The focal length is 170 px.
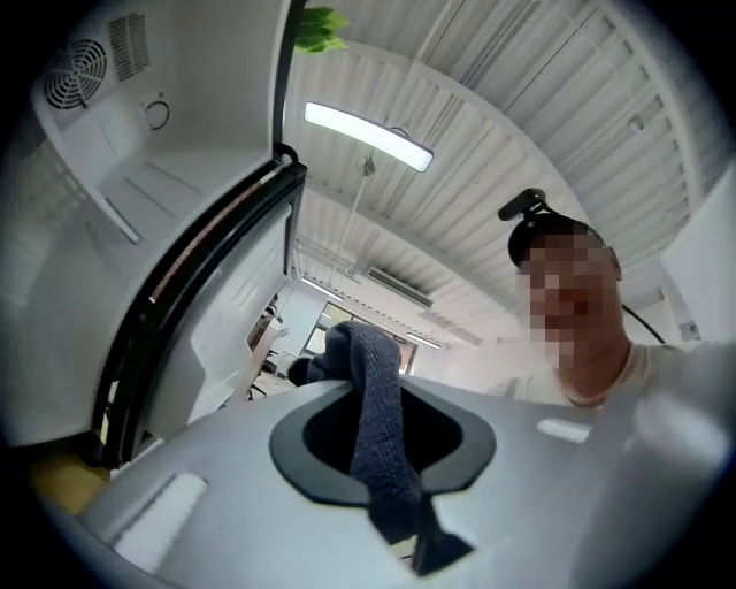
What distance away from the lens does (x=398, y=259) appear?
9.658ft

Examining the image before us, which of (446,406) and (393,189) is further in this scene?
(393,189)

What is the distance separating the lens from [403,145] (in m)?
1.104

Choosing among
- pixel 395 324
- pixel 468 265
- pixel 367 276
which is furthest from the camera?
pixel 395 324

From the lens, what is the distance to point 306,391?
0.268 ft

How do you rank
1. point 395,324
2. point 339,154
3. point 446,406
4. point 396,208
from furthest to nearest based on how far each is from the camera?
point 395,324 → point 396,208 → point 339,154 → point 446,406

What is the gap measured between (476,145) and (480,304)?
8.886ft

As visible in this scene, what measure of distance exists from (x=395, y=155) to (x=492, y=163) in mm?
958

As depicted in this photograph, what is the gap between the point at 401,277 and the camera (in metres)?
3.383

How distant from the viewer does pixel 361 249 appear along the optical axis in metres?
3.078

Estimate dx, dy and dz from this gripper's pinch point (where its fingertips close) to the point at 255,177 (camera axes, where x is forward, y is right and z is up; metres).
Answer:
(0.069, -0.161, 0.202)

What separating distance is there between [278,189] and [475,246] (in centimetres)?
250.6

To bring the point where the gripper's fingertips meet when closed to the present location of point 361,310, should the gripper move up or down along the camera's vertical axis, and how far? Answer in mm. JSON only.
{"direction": "down", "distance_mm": 497}

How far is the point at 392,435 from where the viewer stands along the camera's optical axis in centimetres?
6.5

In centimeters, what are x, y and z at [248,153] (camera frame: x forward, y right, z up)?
(16.6, -16.4, 18.3)

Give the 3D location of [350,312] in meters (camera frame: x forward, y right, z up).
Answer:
(4.895, -0.646, -0.611)

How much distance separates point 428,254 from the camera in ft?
7.834

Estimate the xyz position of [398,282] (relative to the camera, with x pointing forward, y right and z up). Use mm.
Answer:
(3229, 479, 160)

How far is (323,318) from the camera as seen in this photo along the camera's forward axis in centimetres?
464.6

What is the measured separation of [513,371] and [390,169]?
4355 mm

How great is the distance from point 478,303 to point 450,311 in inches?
30.35

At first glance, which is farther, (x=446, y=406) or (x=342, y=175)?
(x=342, y=175)

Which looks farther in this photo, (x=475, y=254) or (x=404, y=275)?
(x=404, y=275)

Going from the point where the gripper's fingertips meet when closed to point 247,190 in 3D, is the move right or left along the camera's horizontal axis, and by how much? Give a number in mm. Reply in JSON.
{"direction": "left", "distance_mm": 163}

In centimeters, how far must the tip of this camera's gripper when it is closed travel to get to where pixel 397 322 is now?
509.2

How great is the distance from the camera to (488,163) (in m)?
1.253

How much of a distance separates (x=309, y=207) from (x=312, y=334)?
3.212m
